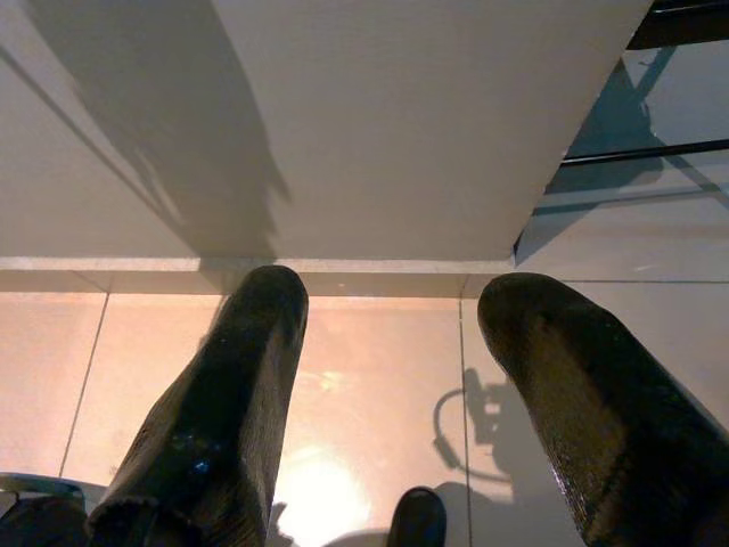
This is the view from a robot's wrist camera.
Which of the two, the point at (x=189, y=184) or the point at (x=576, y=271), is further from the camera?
point at (x=576, y=271)

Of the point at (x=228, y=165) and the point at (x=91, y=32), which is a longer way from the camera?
point at (x=228, y=165)

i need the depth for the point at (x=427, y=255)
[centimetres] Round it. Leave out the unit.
60

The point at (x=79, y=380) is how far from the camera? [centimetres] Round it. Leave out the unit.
70

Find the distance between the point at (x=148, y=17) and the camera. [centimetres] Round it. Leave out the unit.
29

